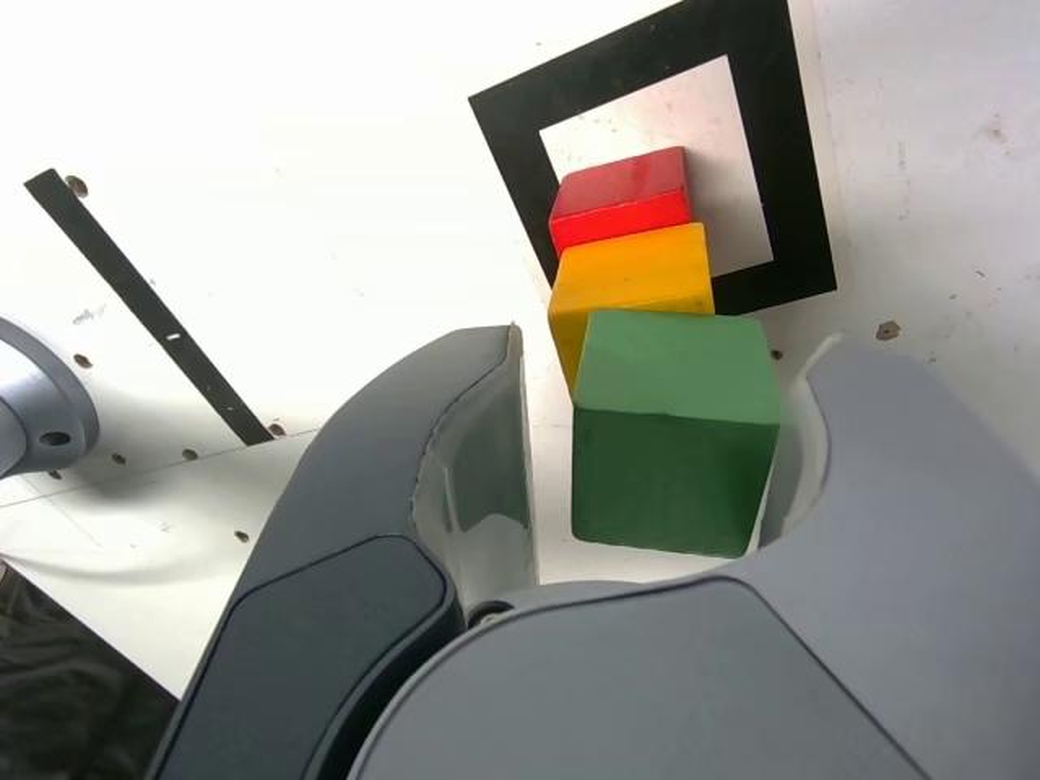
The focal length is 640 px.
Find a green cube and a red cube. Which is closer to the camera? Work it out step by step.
Green cube: pixel (676, 394), depth ≈ 12.0 cm
Red cube: pixel (629, 195), depth ≈ 18.3 cm
Compare the depths: 12.0 < 18.3
Answer: green cube
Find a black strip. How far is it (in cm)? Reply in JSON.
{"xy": [59, 202], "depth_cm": 26.1}
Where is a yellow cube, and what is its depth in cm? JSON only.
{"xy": [652, 272], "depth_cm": 16.1}
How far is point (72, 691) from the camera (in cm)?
63.1
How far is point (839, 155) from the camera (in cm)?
19.6
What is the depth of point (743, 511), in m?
0.121
